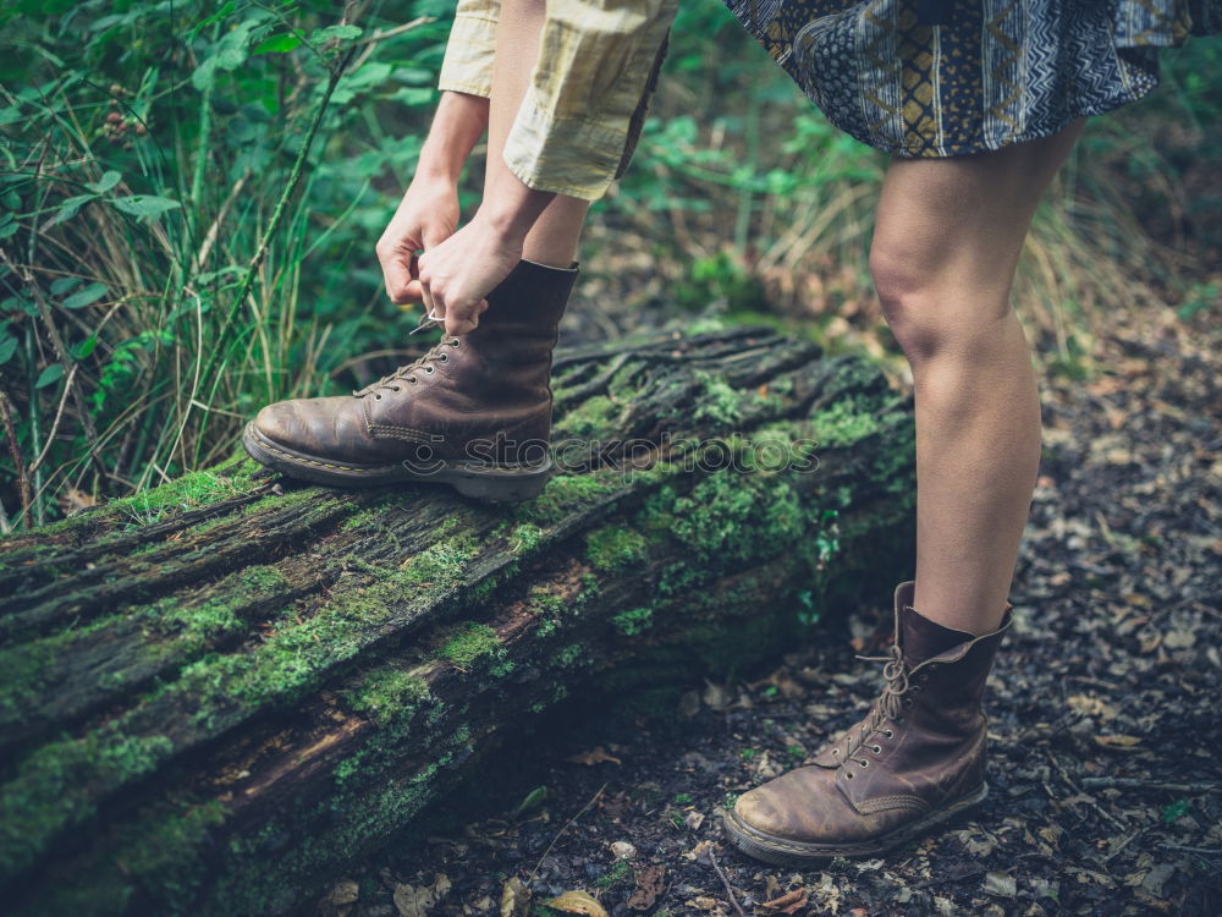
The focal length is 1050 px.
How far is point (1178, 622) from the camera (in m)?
1.228
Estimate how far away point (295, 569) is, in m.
0.894
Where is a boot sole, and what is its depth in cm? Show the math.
Location: (398, 472)
Edge pixels: (247, 452), (543, 487)
Size in the image = √((543 - 247)² + (487 - 452)²) = 298 px
True size ≈ 28.0 cm
Distance from the camera = focal length · true size / size in the image = 1050 · 28.0 / 298 = 98.7 cm
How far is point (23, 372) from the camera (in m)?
1.152
